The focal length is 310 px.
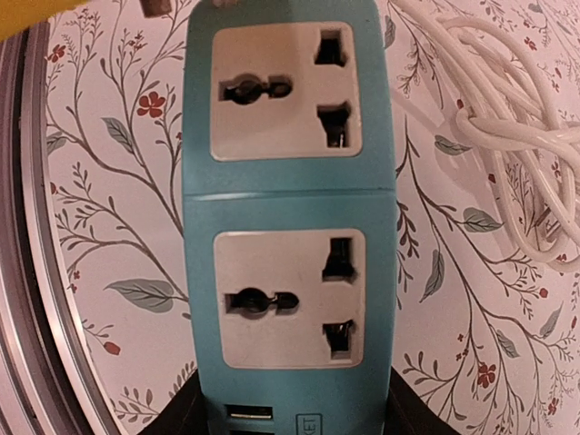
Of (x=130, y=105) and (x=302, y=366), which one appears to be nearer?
(x=302, y=366)

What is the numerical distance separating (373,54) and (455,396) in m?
0.165

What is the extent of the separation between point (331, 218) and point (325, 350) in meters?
0.031

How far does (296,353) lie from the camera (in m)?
0.068

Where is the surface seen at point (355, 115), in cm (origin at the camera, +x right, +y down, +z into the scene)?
(1.5, -2.3, 6.6)

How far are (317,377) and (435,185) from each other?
0.397 ft

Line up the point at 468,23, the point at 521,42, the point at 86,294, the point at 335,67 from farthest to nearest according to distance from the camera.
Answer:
the point at 521,42 → the point at 468,23 → the point at 86,294 → the point at 335,67

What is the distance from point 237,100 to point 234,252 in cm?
3.6

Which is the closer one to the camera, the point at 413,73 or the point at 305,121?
the point at 305,121

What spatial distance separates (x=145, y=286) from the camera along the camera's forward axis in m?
0.126

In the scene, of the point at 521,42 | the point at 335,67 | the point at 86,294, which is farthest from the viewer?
the point at 521,42

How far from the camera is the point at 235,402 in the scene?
0.229ft

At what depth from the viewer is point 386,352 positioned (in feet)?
0.223

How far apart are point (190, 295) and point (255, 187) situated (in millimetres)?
30

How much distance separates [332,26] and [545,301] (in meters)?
0.201

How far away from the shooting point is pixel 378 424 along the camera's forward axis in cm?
6.9

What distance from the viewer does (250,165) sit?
67 millimetres

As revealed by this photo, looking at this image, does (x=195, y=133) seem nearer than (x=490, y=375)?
Yes

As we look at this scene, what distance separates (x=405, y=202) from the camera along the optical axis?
14.7 cm

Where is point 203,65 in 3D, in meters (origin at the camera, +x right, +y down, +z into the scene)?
(-0.021, -0.037, 0.067)

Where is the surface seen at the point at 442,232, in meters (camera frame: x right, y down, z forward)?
(0.078, 0.008, 0.146)

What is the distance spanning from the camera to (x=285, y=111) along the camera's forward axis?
6.7cm

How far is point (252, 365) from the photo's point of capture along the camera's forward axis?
6.9 centimetres
